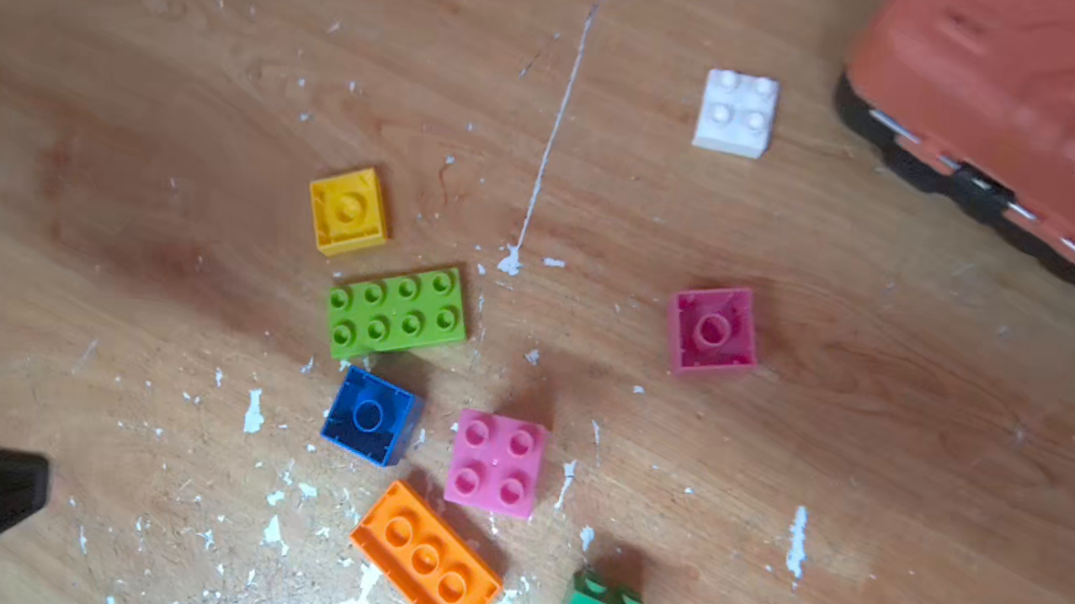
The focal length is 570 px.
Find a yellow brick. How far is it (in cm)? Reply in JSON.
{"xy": [346, 198], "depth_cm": 26.9}
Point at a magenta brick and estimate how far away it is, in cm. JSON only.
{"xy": [497, 457], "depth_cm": 20.4}
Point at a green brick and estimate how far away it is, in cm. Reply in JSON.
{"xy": [396, 313], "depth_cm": 26.2}
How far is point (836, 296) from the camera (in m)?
0.258
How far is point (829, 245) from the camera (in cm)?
26.1
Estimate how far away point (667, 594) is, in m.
0.248
